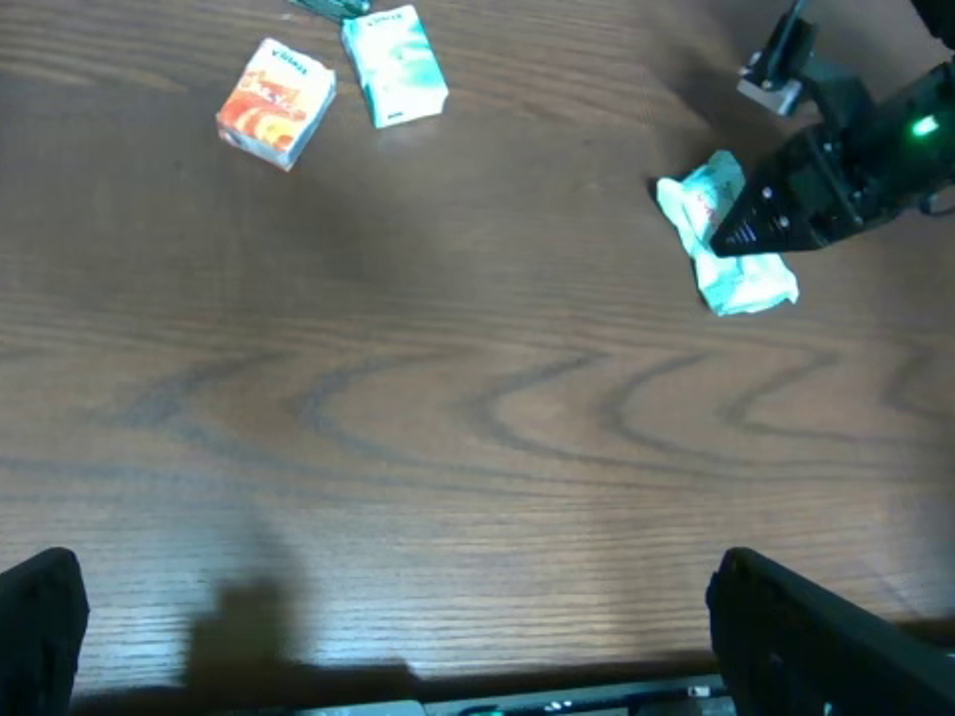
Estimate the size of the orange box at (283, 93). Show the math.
Actual size ≈ 7.5 cm
Edges: (249, 150), (306, 57)
Apparent size = √((306 - 249)² + (150 - 57)²) = 109 px
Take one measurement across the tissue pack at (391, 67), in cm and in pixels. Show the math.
Actual size ≈ 5.4 cm
Edges: (360, 79), (432, 52)
Apparent size = √((432 - 360)² + (79 - 52)²) = 77 px
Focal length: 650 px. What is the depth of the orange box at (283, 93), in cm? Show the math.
Distance from the camera = focal length × actual size / apparent size = 650 × 7.5 / 109 = 44.7 cm
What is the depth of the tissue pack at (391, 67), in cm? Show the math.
Distance from the camera = focal length × actual size / apparent size = 650 × 5.4 / 77 = 45.6 cm
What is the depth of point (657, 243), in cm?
48.0
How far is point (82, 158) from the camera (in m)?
0.414
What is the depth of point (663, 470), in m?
0.444
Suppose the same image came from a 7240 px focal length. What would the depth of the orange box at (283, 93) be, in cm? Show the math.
Distance from the camera = focal length × actual size / apparent size = 7240 × 7.5 / 109 = 498.2 cm
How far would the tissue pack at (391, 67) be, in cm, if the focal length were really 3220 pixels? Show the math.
Distance from the camera = focal length × actual size / apparent size = 3220 × 5.4 / 77 = 225.8 cm
